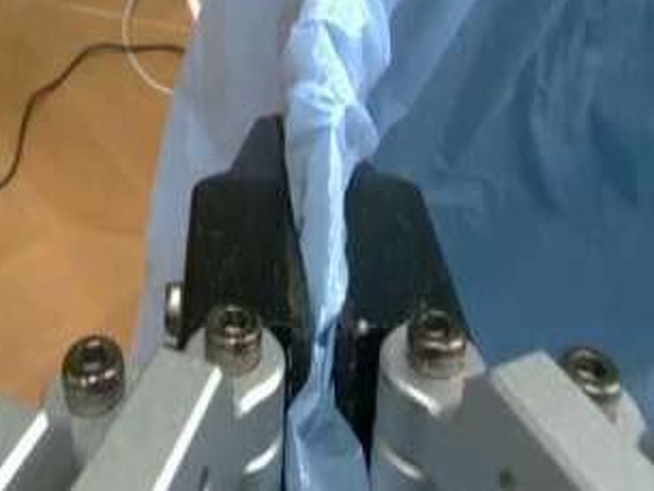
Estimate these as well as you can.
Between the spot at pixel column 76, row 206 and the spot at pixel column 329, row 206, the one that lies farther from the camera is the spot at pixel column 76, row 206.
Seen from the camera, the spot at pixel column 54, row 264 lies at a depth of 97.9 cm.
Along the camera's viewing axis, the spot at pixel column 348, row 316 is 9.5 cm out.
